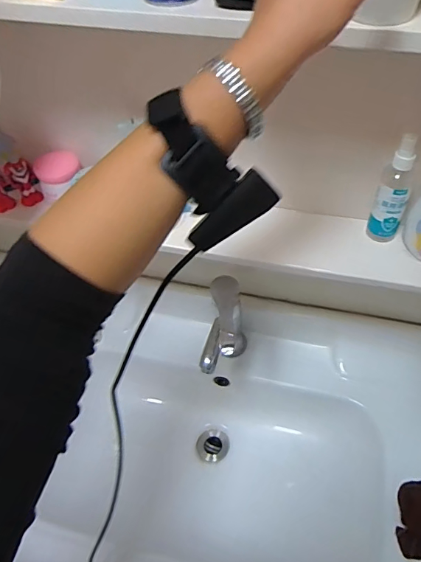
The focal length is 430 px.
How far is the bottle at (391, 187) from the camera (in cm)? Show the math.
Opposite edges: (413, 134), (377, 241)
True size ≈ 13.3 cm
Apparent size = √((413 - 377)² + (241 - 134)²) = 113 px
Distance from the camera = focal length · true size / apparent size = 430 · 13.3 / 113 = 50.6 cm
